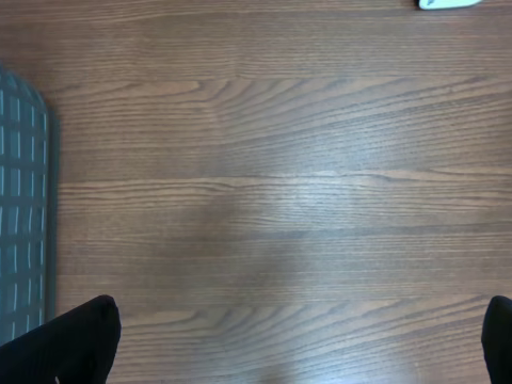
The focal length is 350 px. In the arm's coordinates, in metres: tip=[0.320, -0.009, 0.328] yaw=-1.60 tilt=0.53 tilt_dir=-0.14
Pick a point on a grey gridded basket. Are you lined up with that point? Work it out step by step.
Grey gridded basket: at (5, 132)
Spot straight below the gripper: (275, 238)
Gap right in the image ≈ -0.261 m
Gap up in the image ≈ 0.105 m
Image right, in the arm's axes = (cos(yaw), sin(yaw)) = (cos(-1.60), sin(-1.60)) = (-0.029, -1.000)
Image up, in the arm's axes = (-sin(yaw), cos(yaw)) = (1.000, -0.029)
Move = gap right × image right + gap up × image up = -0.261 × (-0.029, -1.000) + 0.105 × (1.000, -0.029) = (0.113, 0.258) m
New position = tip + move = (0.320, -0.009) + (0.113, 0.258) = (0.433, 0.249) m
Length of the move = √(0.113² + 0.258²) = 0.282 m
Lined up (within 0.02 m)? 0.282 ≥ 0.02, so no
